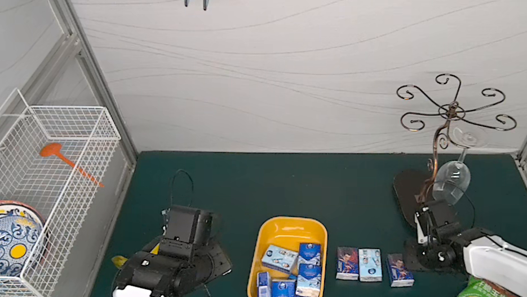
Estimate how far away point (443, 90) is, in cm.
92.6
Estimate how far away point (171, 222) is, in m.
0.598
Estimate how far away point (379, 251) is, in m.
0.993
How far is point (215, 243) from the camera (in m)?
0.715
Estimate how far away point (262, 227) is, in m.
0.995
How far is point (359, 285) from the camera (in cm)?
97.5
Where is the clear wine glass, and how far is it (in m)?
(451, 183), 0.907 m
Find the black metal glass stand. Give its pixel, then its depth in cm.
(413, 191), 111.5 cm
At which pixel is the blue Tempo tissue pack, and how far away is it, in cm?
(282, 292), 90.0 cm
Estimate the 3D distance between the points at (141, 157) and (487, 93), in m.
0.965
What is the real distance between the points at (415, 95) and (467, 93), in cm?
11.6
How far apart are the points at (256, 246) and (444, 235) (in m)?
0.432
